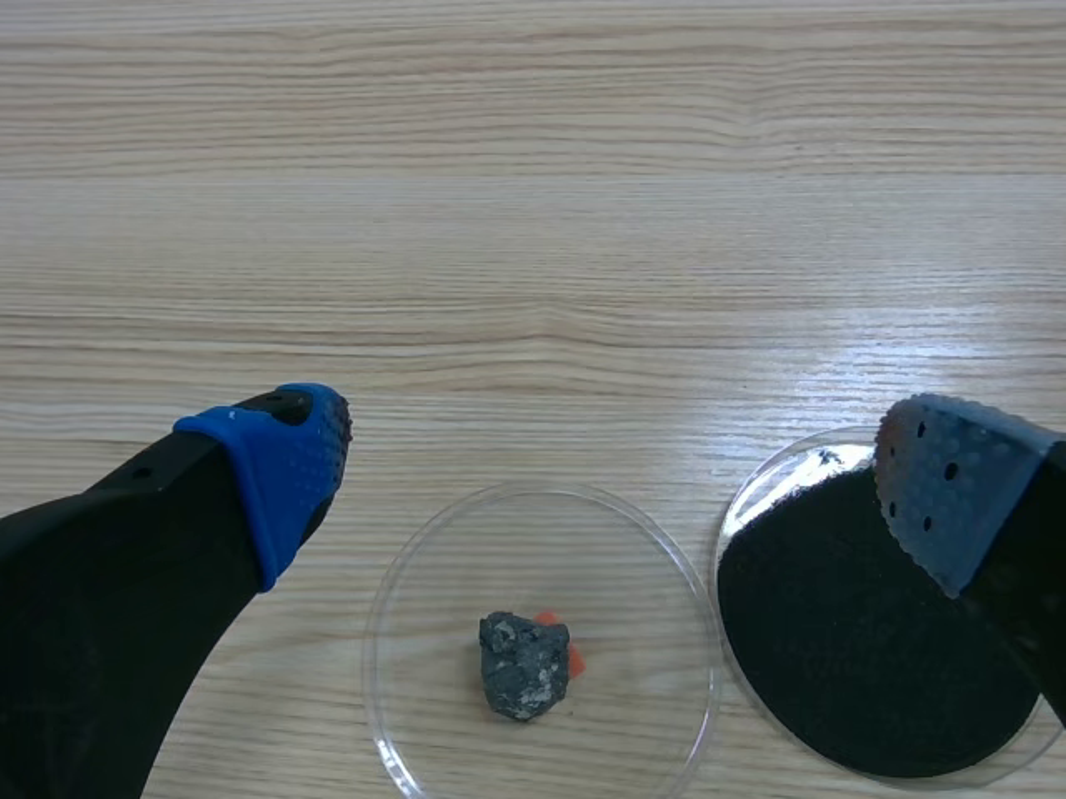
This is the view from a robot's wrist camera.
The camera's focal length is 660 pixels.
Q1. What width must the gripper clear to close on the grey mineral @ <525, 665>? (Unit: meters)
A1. 0.022

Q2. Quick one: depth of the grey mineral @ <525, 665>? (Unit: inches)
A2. 6.2

